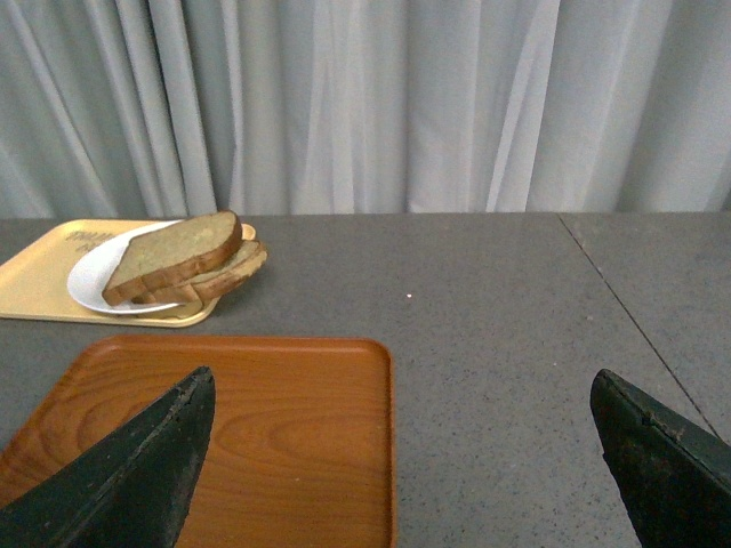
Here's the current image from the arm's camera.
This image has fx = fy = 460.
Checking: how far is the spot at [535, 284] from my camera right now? 21.4 in
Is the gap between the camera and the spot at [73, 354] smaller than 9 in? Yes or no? no
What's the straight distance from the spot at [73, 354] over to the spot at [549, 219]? 25.2 in
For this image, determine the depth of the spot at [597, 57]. 22.0 in
